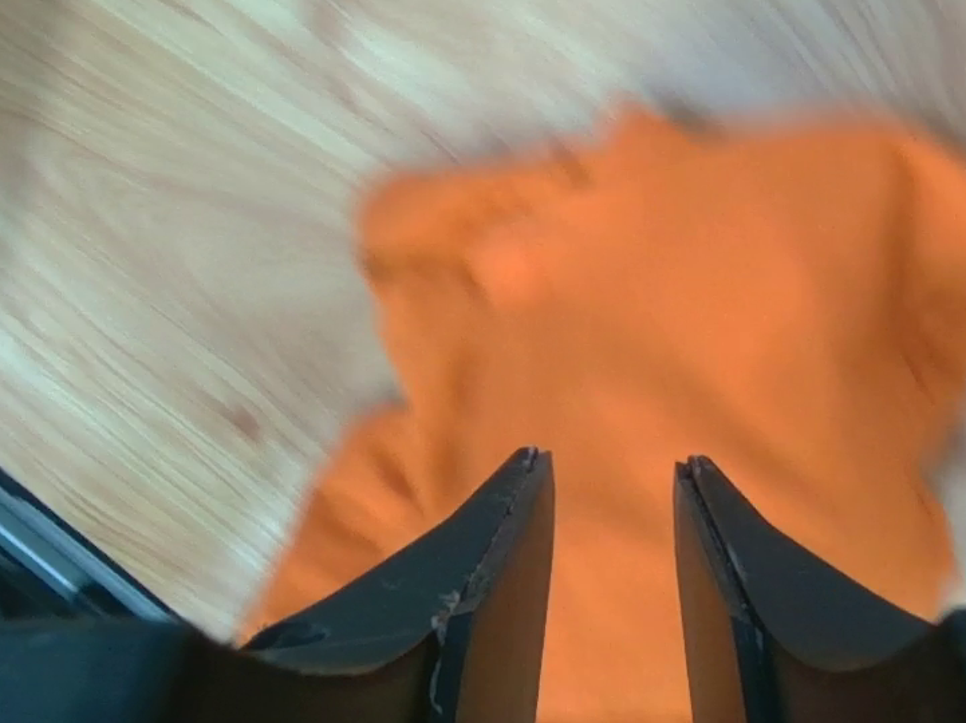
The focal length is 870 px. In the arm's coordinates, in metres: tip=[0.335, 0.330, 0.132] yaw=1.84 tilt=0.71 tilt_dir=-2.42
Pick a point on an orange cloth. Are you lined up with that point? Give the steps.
Orange cloth: pixel (671, 292)
Where the gripper would land, going straight down: (732, 343)
Offset right in the image ~ -0.017 m
Offset up in the image ~ 0.012 m
Image right, in the arm's axes = (cos(yaw), sin(yaw)) = (cos(1.84), sin(1.84)) = (-0.266, 0.964)
Image up, in the arm's axes = (-sin(yaw), cos(yaw)) = (-0.964, -0.266)
Move = offset right * image right + offset up * image up = -0.017 * (-0.266, 0.964) + 0.012 * (-0.964, -0.266) = (-0.007, -0.020) m
Target = tip + move = (0.335, 0.330) + (-0.007, -0.020) = (0.328, 0.310) m
Length of the move = sqrt((-0.007)**2 + (-0.020)**2) = 0.021 m
Lined up (within 0.02 m)? 0.021 >= 0.02, so no
